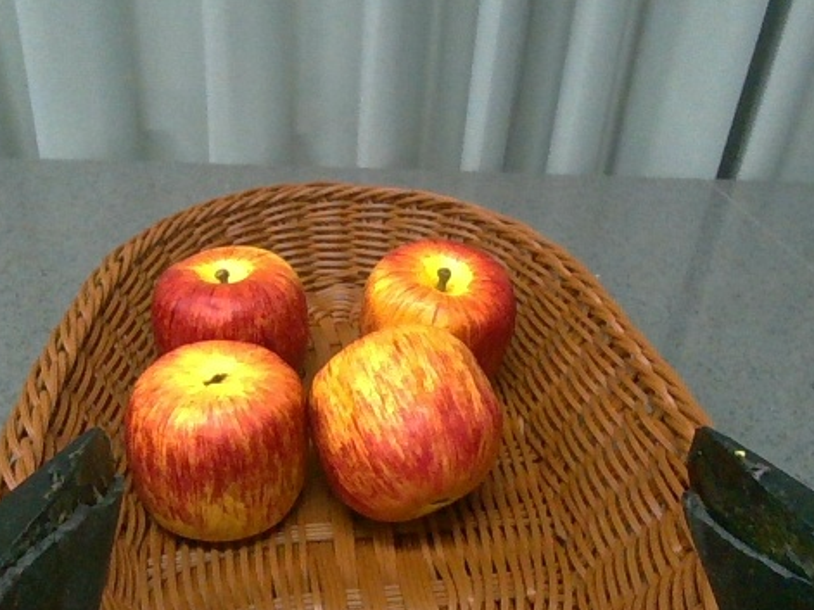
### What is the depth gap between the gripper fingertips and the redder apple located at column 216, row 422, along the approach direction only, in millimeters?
99 millimeters

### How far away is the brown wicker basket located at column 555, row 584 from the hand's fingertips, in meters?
0.177 meters

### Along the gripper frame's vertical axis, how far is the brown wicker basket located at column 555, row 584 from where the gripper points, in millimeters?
down by 140 millimeters

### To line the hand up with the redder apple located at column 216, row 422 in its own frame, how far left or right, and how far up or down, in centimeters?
left by 4.5 centimeters; down by 8.2 centimeters

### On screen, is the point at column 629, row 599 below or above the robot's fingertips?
below

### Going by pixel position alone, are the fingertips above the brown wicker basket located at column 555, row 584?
yes

